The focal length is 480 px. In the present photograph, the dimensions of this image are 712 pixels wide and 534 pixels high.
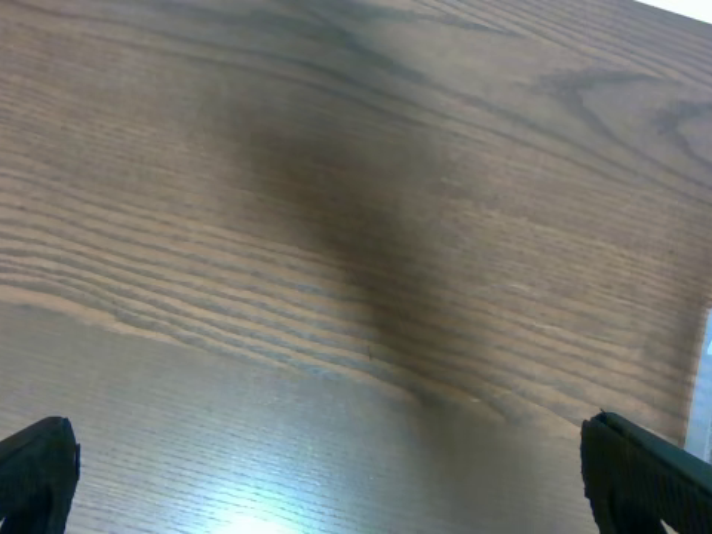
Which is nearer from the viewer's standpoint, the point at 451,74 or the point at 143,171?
the point at 143,171

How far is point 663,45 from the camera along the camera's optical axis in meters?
0.396

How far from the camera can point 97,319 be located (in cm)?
30.1

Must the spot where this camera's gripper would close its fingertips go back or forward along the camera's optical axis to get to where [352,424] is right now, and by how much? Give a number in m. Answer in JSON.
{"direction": "forward", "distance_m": 0.215}

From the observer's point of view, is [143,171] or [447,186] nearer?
[143,171]

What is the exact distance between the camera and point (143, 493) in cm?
28.7

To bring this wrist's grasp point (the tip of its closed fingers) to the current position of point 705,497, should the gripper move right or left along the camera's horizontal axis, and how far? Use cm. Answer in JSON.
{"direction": "right", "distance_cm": 4.8}

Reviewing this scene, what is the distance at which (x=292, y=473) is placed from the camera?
0.301 metres

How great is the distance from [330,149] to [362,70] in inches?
2.67

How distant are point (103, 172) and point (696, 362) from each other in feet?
1.439

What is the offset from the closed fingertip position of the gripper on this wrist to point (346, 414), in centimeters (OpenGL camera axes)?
(-0.4, -6.2, -21.6)

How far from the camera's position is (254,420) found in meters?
0.303

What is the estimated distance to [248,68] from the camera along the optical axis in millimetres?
345

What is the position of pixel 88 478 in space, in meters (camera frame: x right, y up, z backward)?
(-0.050, -0.040, -0.088)

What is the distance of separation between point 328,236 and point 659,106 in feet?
0.944

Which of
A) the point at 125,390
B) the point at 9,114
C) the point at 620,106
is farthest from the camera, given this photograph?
the point at 620,106

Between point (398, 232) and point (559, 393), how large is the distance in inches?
6.21

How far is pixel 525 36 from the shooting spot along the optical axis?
38.0 cm

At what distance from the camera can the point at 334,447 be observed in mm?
307

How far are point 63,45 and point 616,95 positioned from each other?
414 millimetres

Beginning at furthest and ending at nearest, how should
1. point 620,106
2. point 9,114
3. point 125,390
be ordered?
point 620,106, point 9,114, point 125,390

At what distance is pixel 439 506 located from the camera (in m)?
0.309

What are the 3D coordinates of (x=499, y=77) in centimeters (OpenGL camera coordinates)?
(11.0, 14.5, -37.0)

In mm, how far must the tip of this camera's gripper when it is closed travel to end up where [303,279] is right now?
232

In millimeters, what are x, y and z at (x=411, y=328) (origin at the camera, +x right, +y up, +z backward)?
(37, -42, -327)

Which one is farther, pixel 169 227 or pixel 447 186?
pixel 447 186

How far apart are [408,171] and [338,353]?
0.453ft
